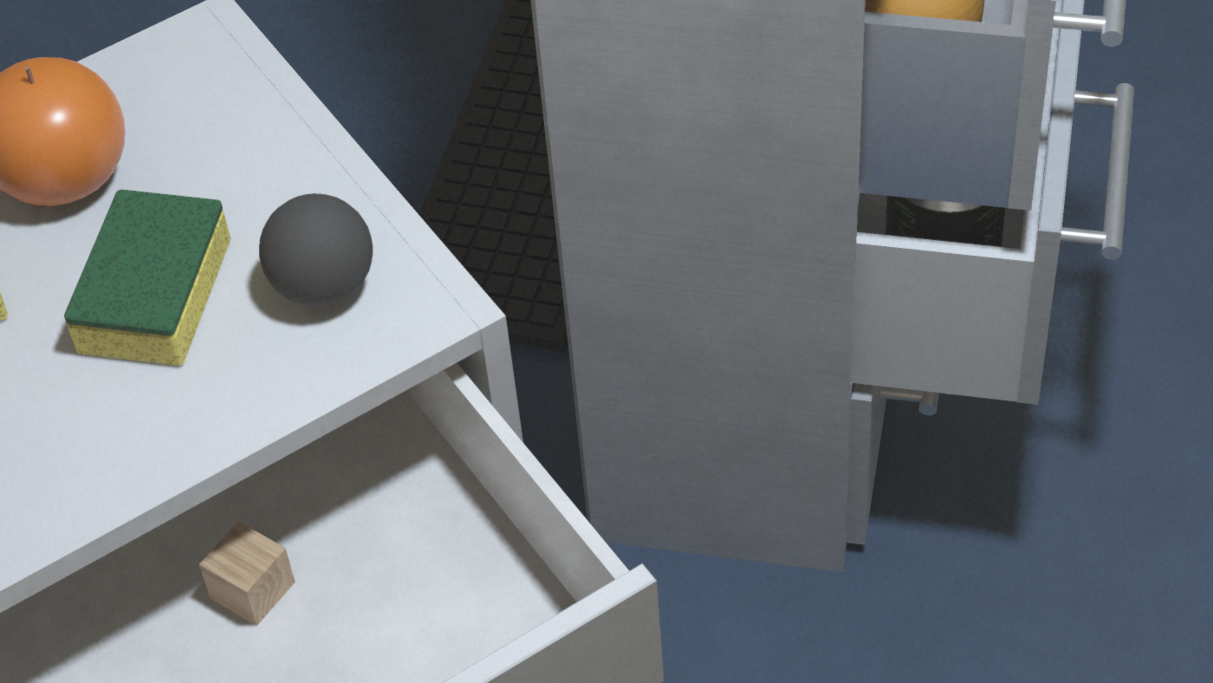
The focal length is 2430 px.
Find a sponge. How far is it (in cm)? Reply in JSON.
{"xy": [148, 277], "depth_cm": 121.1}
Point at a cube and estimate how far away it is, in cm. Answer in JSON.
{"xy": [247, 573], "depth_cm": 122.4}
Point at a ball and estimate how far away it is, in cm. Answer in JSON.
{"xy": [315, 250], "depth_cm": 119.0}
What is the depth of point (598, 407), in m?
1.438
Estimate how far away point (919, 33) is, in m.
1.180
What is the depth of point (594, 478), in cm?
149.6
